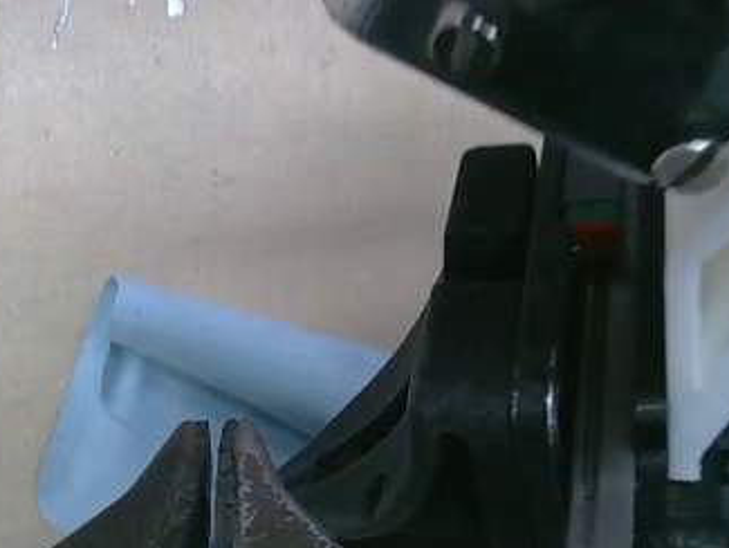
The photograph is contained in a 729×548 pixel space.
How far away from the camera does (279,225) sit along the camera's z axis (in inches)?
8.93

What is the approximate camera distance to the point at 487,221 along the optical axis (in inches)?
5.09

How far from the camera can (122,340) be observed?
20.3 centimetres

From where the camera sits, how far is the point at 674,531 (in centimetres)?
10.9

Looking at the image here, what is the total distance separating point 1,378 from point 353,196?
0.102 meters

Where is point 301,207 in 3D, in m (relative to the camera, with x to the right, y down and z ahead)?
(-0.017, -0.017, 0.230)

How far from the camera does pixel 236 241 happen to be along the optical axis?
22.1 centimetres

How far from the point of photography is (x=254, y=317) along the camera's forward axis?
218 mm

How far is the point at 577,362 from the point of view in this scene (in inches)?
4.76

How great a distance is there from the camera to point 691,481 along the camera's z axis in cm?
11.6

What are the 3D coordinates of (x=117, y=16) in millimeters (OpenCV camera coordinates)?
(-62, -65, 215)

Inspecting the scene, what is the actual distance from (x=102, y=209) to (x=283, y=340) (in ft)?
0.181

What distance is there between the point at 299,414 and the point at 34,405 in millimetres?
63

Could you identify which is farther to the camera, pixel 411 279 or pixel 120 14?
pixel 411 279

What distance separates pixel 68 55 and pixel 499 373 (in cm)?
14.6

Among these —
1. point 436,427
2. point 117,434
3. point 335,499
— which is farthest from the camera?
point 117,434

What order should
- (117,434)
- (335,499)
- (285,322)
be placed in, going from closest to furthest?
1. (335,499)
2. (117,434)
3. (285,322)

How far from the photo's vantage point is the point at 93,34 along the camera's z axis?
21.2cm

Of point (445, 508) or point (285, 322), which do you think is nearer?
point (445, 508)

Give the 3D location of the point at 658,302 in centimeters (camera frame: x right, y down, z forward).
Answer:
(3.8, 0.4, 11.8)

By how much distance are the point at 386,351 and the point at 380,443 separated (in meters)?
0.073

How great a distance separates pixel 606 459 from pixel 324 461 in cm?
7.2

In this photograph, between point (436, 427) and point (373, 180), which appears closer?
point (436, 427)
